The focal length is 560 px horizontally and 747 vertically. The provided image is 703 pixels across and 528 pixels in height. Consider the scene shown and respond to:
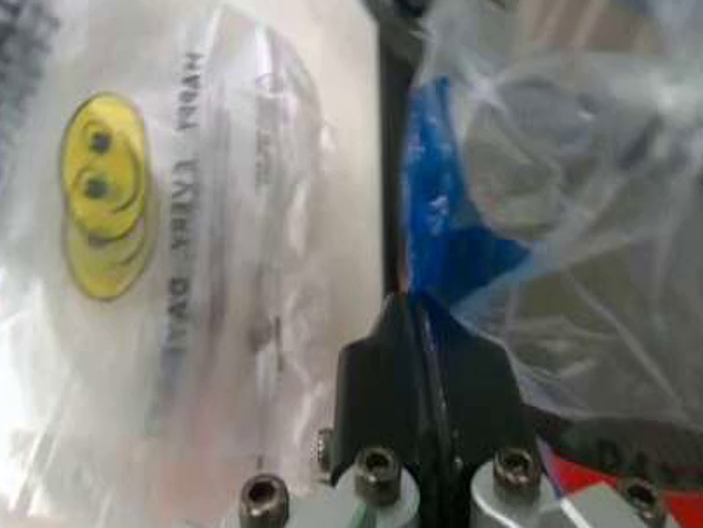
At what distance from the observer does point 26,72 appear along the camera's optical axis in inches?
16.17

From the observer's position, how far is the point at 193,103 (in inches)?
18.45

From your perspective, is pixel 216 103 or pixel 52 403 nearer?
pixel 52 403

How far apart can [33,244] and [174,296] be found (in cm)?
8.9

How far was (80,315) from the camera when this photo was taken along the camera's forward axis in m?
0.358

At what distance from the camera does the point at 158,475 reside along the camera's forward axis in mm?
352

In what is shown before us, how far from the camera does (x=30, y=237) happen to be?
1.178ft

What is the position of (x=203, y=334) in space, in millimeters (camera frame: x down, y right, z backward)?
(38, -103, -398)

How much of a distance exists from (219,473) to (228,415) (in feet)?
0.098

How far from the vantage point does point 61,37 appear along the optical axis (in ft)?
1.409

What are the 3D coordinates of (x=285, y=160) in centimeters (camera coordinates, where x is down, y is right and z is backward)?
(-6.3, -5.3, -47.4)

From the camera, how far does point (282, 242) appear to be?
45.9cm

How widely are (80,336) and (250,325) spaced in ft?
0.381

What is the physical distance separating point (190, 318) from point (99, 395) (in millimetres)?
72

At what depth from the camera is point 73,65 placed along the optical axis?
17.01 inches

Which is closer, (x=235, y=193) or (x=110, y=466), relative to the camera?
(x=110, y=466)

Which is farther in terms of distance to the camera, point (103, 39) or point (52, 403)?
point (103, 39)

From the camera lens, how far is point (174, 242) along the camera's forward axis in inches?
16.47

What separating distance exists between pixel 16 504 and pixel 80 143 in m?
0.194

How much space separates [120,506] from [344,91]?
0.474 meters

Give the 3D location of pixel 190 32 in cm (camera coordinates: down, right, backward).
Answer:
(-14.5, -13.5, -49.2)
